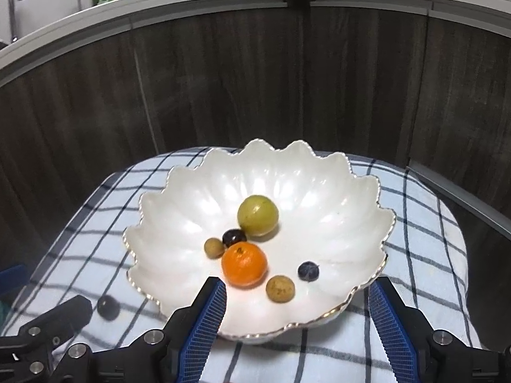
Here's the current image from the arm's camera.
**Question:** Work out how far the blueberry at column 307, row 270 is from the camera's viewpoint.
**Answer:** 27.9 cm

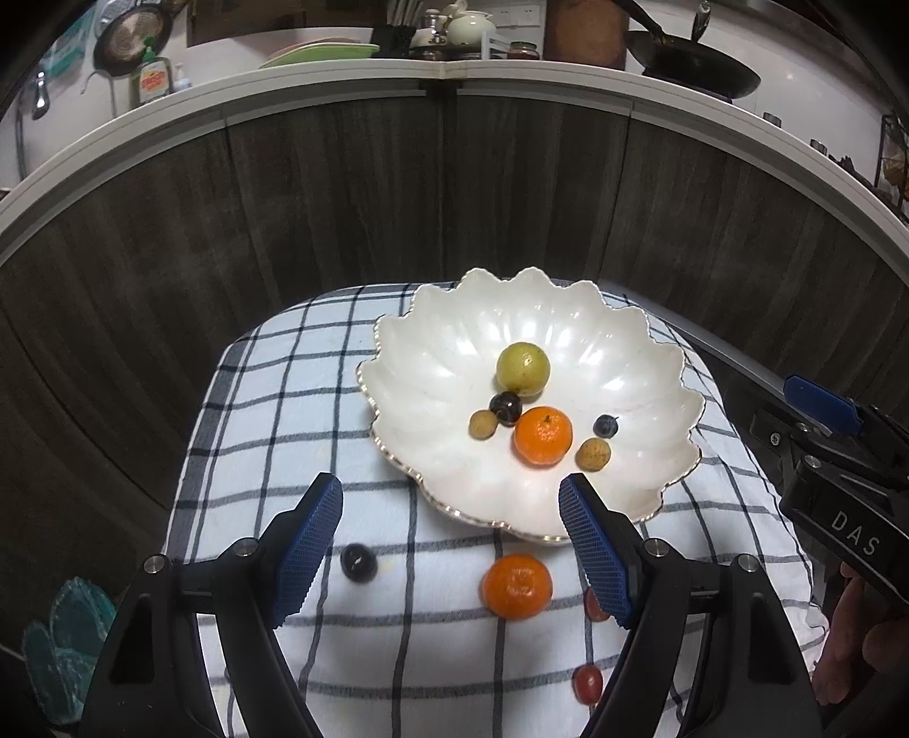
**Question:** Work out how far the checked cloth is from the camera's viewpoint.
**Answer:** 17.1 cm

